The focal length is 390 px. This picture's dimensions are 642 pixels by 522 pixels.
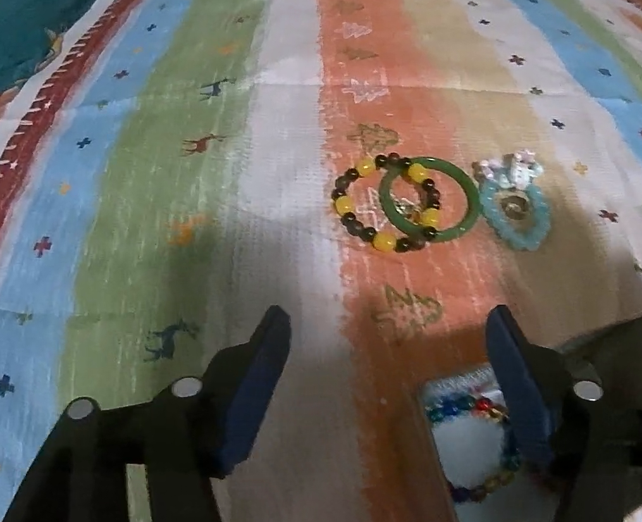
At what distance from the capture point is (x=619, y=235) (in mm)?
248

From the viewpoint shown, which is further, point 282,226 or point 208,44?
point 208,44

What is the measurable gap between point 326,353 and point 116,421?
151mm

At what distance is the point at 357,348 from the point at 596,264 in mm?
189

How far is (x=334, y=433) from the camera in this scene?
0.633 ft

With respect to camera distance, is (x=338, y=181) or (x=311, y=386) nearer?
(x=311, y=386)

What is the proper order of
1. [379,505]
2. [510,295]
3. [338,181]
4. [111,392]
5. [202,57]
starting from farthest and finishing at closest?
[202,57]
[338,181]
[510,295]
[111,392]
[379,505]

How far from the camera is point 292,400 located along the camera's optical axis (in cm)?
20.2

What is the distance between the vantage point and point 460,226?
259mm

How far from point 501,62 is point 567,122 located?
11.3cm

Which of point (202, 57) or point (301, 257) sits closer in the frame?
point (301, 257)

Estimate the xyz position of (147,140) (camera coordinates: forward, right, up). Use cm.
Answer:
(30.7, -15.7, 10.0)

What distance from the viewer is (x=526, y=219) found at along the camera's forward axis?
26.1 cm

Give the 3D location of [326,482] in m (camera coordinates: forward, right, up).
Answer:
(0.178, -0.002, -0.115)

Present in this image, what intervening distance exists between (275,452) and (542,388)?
0.502 feet

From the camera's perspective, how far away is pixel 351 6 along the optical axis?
1.412ft

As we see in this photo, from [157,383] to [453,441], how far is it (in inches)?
6.31

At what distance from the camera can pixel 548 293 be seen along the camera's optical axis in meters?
0.230

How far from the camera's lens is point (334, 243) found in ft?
0.829

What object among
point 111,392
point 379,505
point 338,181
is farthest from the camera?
point 338,181

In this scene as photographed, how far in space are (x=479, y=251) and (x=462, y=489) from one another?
0.562ft

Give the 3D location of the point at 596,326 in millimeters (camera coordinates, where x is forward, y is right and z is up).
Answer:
(214, 184, -51)

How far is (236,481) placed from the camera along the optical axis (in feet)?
0.578
